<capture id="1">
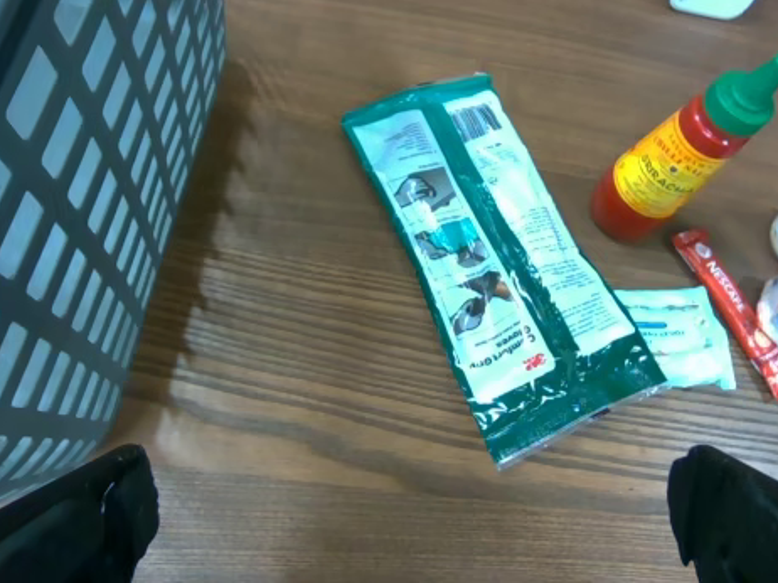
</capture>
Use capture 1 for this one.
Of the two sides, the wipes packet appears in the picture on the right.
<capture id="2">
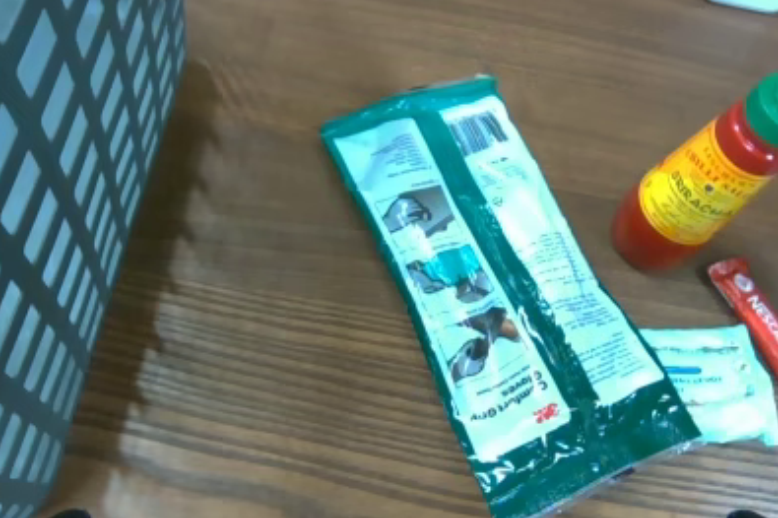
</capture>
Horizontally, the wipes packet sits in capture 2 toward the right.
